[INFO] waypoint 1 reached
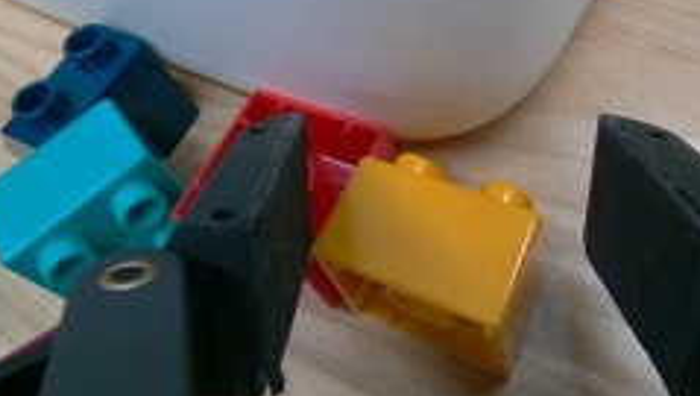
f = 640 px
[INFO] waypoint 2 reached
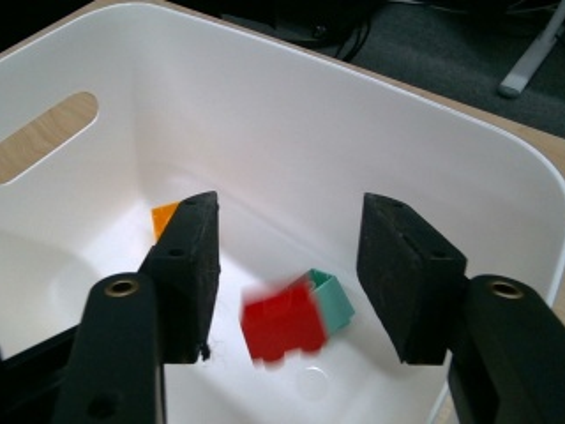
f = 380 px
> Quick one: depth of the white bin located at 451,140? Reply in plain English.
It's 165 mm away.
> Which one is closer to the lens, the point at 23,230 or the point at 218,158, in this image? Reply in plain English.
The nearer one is the point at 23,230.
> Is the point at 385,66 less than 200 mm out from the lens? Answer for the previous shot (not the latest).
Yep.
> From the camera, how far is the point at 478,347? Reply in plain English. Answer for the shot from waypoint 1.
That's 110 mm.
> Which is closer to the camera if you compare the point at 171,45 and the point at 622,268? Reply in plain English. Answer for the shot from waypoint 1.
The point at 622,268 is closer.
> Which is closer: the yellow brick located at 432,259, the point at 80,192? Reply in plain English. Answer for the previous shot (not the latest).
the yellow brick located at 432,259
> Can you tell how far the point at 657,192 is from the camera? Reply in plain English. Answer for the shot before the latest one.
The point at 657,192 sits about 79 mm away.
